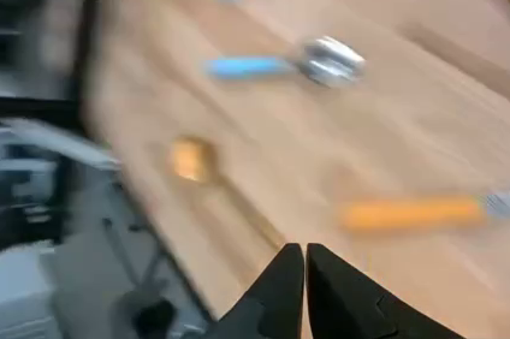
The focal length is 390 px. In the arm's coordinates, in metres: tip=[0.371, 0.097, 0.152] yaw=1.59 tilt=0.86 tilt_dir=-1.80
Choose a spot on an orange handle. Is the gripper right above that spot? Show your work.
Orange handle: pixel (452, 210)
Where the gripper would land: (503, 199)
Offset right in the image ≈ -0.023 m
Offset up in the image ≈ -0.009 m
Image right, in the arm's axes = (cos(yaw), sin(yaw)) = (cos(1.59), sin(1.59)) = (-0.019, 1.000)
Image up, in the arm's axes = (-sin(yaw), cos(yaw)) = (-1.000, -0.019)
Move = offset right × image right + offset up × image up = -0.023 × (-0.019, 1.000) + (-0.009) × (-1.000, -0.019) = (0.009, -0.023) m
Goal = tip + move = (0.371, 0.097) + (0.009, -0.023) = (0.380, 0.074) m
Distance to move = √(0.009² + (-0.023)²) = 0.025 m
Lined up (within 0.02 m)? 0.025 ≥ 0.02, so no
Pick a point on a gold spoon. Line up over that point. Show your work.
Gold spoon: pixel (196, 165)
Where the gripper would land: (503, 199)
Offset right in the image ≈ -0.253 m
Offset up in the image ≈ 0.002 m
Image right, in the arm's axes = (cos(yaw), sin(yaw)) = (cos(1.59), sin(1.59)) = (-0.019, 1.000)
Image up, in the arm's axes = (-sin(yaw), cos(yaw)) = (-1.000, -0.019)
Move = offset right × image right + offset up × image up = -0.253 × (-0.019, 1.000) + 0.002 × (-1.000, -0.019) = (0.003, -0.253) m
Goal = tip + move = (0.371, 0.097) + (0.003, -0.253) = (0.374, -0.156) m
Distance to move = √(0.003² + (-0.253)²) = 0.253 m
Lined up before the move (within 0.02 m)? 0.253 ≥ 0.02, so no
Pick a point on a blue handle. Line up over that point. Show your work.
Blue handle: pixel (242, 67)
Where the gripper would land: (503, 199)
Offset right in the image ≈ -0.203 m
Offset up in the image ≈ 0.087 m
Image right, in the arm's axes = (cos(yaw), sin(yaw)) = (cos(1.59), sin(1.59)) = (-0.019, 1.000)
Image up, in the arm's axes = (-sin(yaw), cos(yaw)) = (-1.000, -0.019)
Move = offset right × image right + offset up × image up = -0.203 × (-0.019, 1.000) + 0.087 × (-1.000, -0.019) = (-0.083, -0.205) m
Goal = tip + move = (0.371, 0.097) + (-0.083, -0.205) = (0.288, -0.108) m
Distance to move = √((-0.083)² + (-0.205)²) = 0.221 m
Lined up before the move (within 0.02 m)? 0.221 ≥ 0.02, so no
